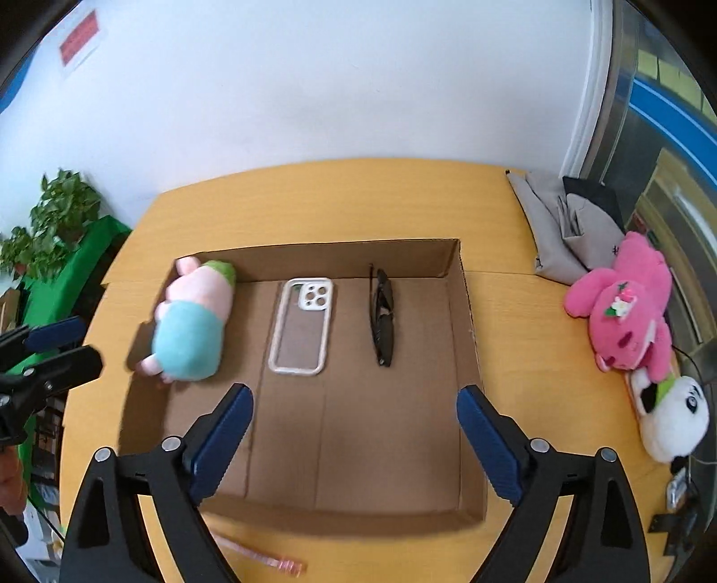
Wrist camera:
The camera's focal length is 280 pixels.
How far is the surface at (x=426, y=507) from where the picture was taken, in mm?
239 mm
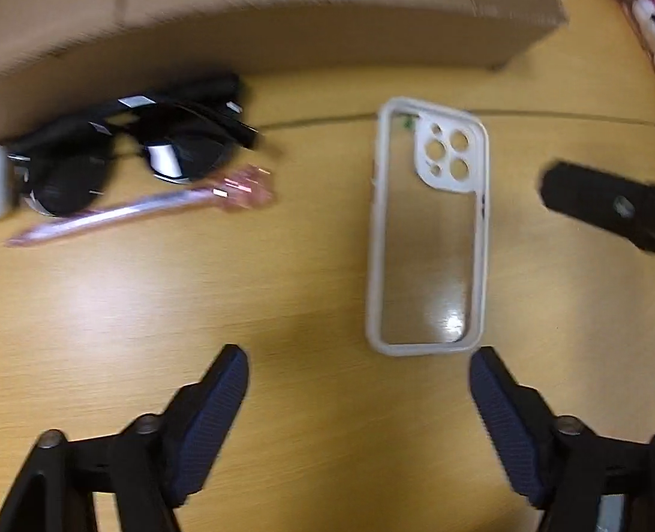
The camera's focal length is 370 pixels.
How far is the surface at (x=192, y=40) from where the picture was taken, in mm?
129 mm
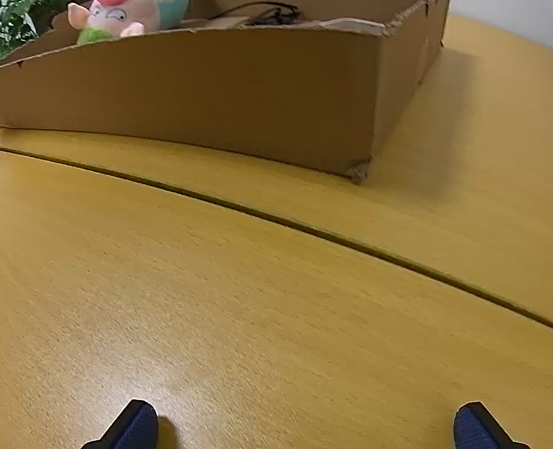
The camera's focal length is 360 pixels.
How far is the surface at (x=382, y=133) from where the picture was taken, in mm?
180 mm
